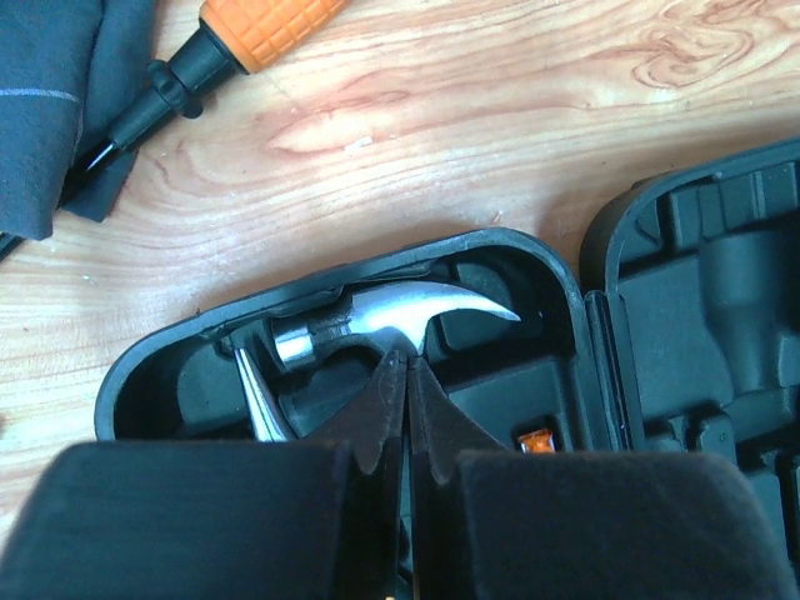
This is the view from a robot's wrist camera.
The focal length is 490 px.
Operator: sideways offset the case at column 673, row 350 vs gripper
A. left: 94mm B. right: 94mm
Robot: B
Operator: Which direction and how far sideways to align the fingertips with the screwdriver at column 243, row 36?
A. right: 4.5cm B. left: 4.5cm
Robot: B
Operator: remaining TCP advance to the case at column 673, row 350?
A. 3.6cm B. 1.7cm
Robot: B
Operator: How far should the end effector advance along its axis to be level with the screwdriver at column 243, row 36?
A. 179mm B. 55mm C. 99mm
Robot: B
